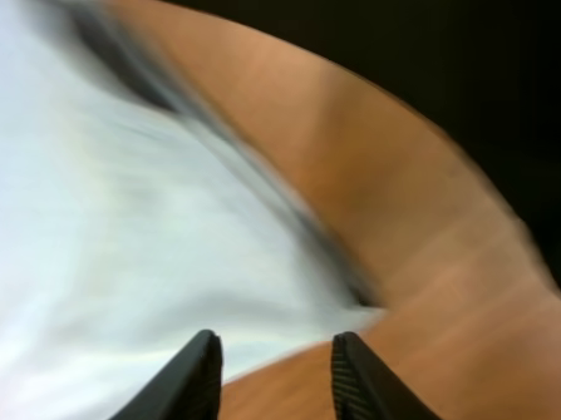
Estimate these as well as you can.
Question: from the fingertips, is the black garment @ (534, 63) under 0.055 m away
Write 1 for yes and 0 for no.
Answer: 0

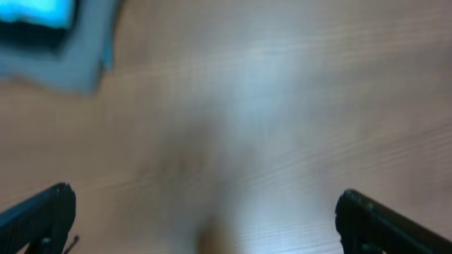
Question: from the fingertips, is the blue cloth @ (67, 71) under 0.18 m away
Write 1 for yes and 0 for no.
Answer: 0

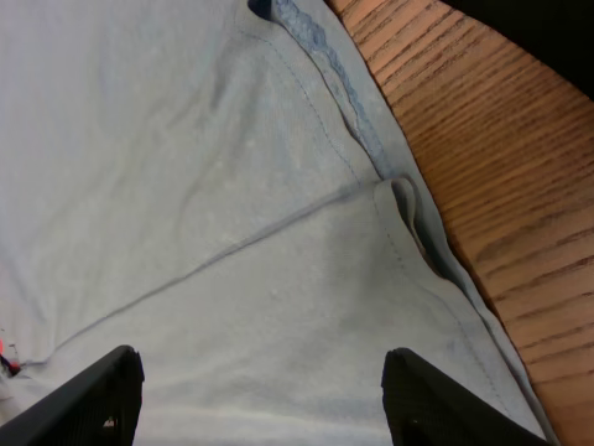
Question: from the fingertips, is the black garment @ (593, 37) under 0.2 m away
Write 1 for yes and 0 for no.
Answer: 1

